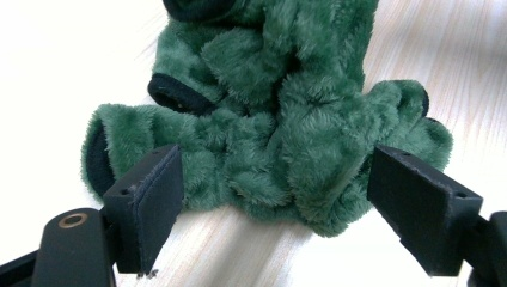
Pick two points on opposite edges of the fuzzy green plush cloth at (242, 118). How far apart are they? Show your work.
Real size: about 18.0 cm
Edge pixels: (92, 118), (426, 118)
Size in pixels = 426 - 92 = 334 px
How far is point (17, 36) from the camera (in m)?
0.179
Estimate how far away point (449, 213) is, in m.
0.063
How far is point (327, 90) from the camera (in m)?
0.102
